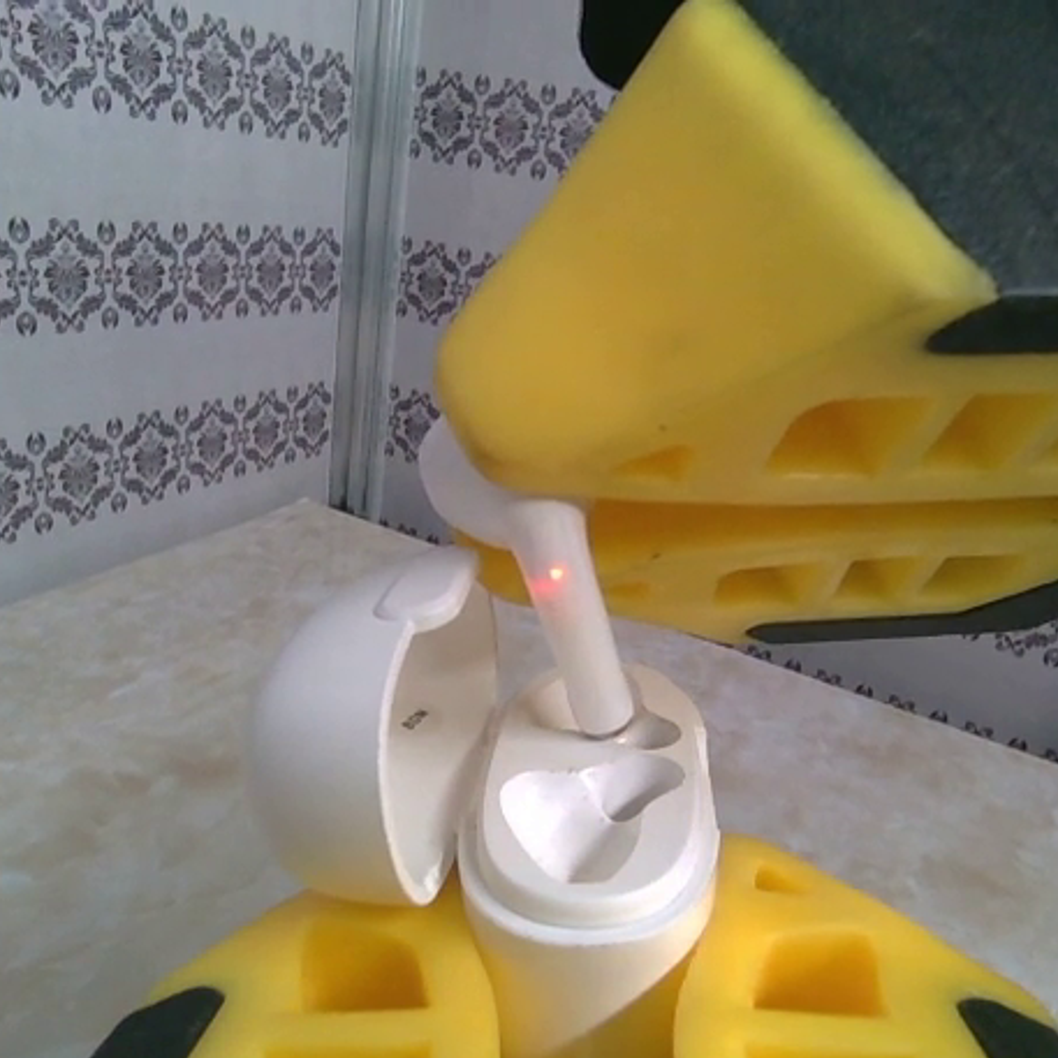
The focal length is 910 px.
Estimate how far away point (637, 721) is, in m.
0.087
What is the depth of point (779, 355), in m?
0.061
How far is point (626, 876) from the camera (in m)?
0.071
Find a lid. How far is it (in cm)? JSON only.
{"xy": [376, 704], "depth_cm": 6.9}
